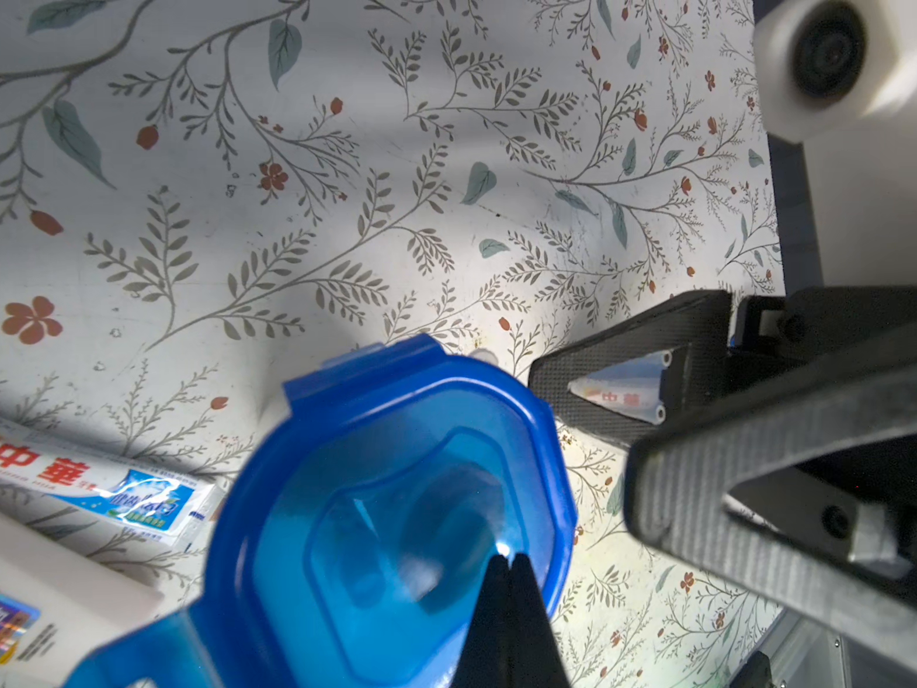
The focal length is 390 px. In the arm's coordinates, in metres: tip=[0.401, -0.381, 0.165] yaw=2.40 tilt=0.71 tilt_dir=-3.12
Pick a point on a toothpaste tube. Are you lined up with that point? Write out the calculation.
Toothpaste tube: at (145, 498)
Going straight down, the gripper lands at: (364, 448)
Gap right in the picture ≈ -0.092 m
Gap up in the picture ≈ -0.007 m
Picture right, in the arm's axes = (cos(yaw), sin(yaw)) = (cos(2.40), sin(2.40)) = (-0.737, 0.675)
Picture up, in the arm's axes = (-sin(yaw), cos(yaw)) = (-0.675, -0.737)
Move = gap right · picture right + gap up · picture up = -0.092 · (-0.737, 0.675) + (-0.007) · (-0.675, -0.737) = (0.073, -0.057) m
Goal = tip + move = (0.401, -0.381) + (0.073, -0.057) = (0.474, -0.438) m
Distance to move = √(0.073² + (-0.057)²) = 0.093 m
Lined up (within 0.02 m)? 0.093 ≥ 0.02, so no
